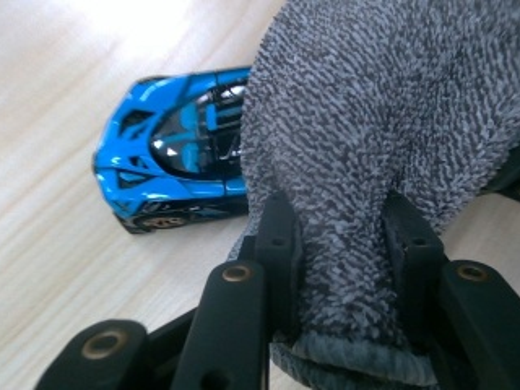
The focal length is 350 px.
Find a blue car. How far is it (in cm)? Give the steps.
Position in the image: (166, 158)
Edges: (166, 78), (182, 225)
Size in the image = sqrt((182 - 166)^2 + (225 - 78)^2) = 148 px
Physical size ≈ 6.7 cm
Distance = focal length * physical size / size in the image = 350 * 6.7 / 148 = 15.8 cm
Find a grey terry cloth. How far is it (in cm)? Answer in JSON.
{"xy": [403, 85], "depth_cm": 9.3}
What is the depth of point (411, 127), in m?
0.095
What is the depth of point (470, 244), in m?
0.151
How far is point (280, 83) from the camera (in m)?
0.097
